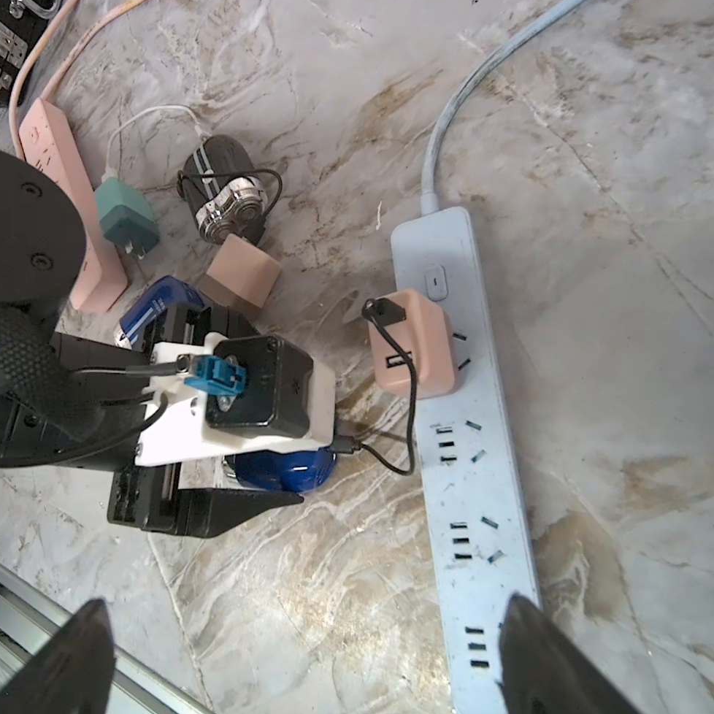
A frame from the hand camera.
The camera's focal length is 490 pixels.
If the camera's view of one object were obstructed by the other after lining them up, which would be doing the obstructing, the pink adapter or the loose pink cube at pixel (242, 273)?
The pink adapter.
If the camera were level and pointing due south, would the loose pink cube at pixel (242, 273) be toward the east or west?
East.
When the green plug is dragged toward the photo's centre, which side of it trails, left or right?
Left.
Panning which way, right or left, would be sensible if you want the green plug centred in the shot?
Left.
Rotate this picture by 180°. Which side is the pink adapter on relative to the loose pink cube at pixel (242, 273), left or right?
Left.
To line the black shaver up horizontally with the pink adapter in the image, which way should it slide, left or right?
Right.
